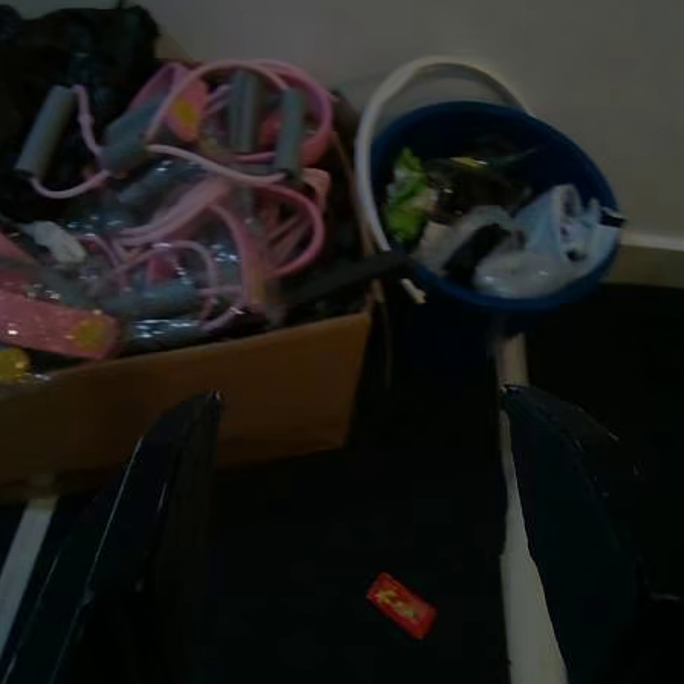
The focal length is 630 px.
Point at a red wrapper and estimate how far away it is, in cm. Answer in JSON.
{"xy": [401, 605], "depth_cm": 78.1}
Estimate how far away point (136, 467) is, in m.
0.083
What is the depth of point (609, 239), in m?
0.742
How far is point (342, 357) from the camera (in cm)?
66.0
